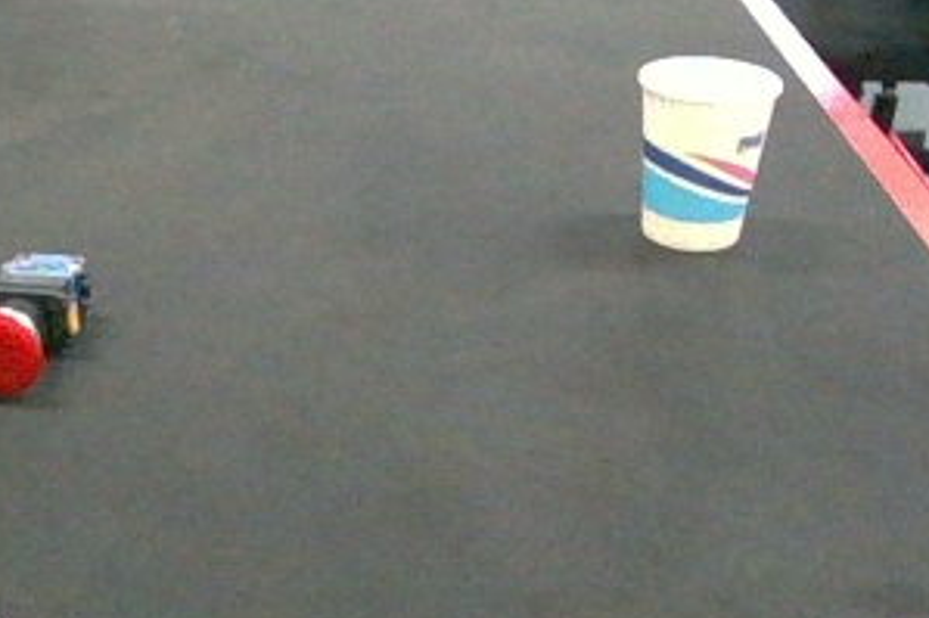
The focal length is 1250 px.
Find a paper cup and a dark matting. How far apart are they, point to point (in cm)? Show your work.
Paper cup: pixel (709, 107), depth ≈ 64.5 cm
Dark matting: pixel (501, 585), depth ≈ 44.4 cm
Offset in the image plane ≈ 24.7 cm
Depth offset = 64.5 - 44.4 = 20.1 cm
Distance = √(offset in the image plane² + depth offset²) = √(24.7² + 20.1²) = 31.8 cm
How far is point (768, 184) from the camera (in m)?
0.766
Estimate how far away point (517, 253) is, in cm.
68.0
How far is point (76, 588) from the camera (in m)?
0.441
